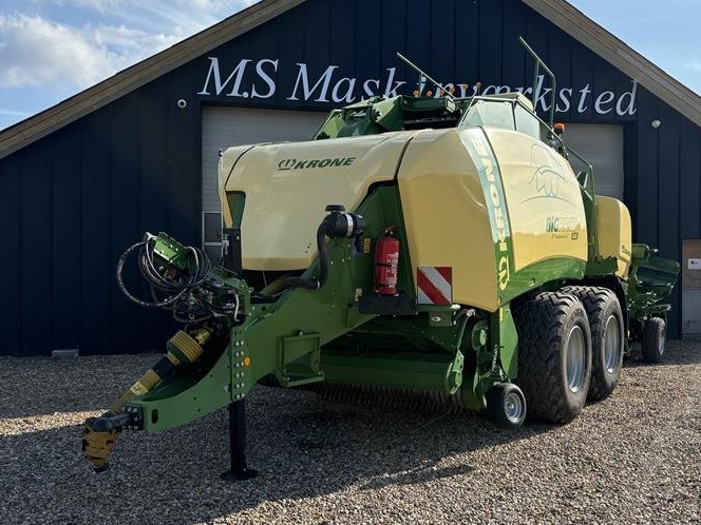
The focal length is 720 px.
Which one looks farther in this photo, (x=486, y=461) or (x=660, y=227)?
(x=660, y=227)

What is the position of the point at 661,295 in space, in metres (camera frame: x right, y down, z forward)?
(4.65, 0.50, 10.51)

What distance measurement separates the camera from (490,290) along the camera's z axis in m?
5.43

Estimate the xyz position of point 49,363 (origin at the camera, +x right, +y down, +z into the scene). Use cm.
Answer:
(-411, 138, 1032)

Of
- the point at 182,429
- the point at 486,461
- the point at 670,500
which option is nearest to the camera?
the point at 670,500

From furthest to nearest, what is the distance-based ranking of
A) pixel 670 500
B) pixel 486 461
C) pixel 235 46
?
1. pixel 235 46
2. pixel 486 461
3. pixel 670 500

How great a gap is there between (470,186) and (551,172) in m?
1.83

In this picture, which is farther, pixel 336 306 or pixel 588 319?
pixel 588 319

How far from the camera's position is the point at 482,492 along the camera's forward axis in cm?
468

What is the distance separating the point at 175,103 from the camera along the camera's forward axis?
11.2m

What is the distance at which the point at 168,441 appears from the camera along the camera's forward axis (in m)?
6.05

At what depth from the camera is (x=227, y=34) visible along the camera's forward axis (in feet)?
36.8

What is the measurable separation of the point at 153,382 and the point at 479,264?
243 cm

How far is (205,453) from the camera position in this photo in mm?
5658

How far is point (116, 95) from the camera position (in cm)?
1091

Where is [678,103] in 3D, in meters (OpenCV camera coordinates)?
(5.80, -2.82, 12.42)

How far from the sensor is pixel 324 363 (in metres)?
5.92

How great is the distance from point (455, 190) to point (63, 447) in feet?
12.1

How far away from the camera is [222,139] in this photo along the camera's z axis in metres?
11.6

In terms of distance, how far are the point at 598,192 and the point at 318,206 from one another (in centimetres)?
859

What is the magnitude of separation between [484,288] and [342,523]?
6.78 feet

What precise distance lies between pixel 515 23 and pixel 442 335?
332 inches
